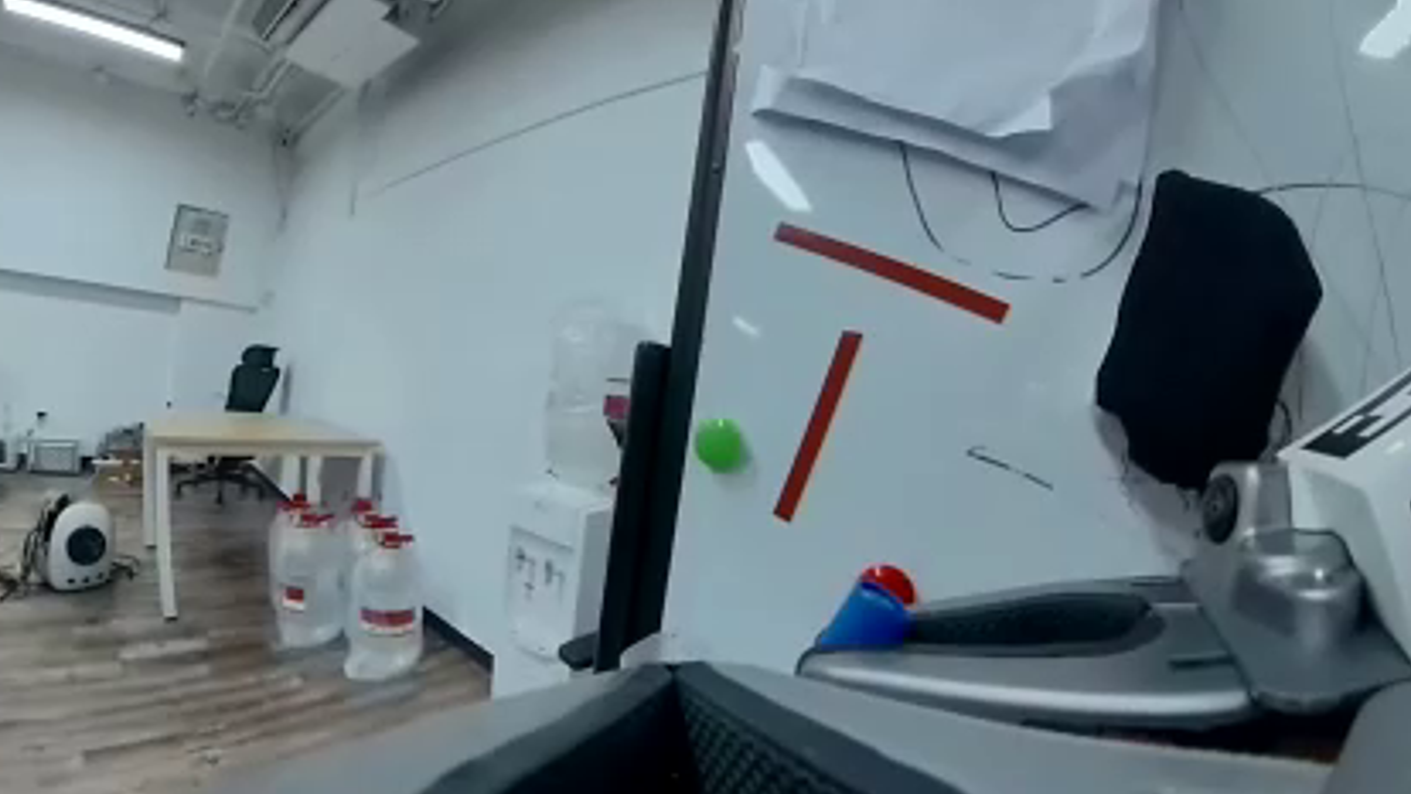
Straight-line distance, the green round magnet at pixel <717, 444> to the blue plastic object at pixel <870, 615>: 6.4 inches.
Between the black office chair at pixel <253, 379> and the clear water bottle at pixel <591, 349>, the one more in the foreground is the clear water bottle.
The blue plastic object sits 5.0 inches from the camera.
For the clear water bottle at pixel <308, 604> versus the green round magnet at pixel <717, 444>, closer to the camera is the green round magnet.
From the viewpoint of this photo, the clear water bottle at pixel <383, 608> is 65.2 inches away.
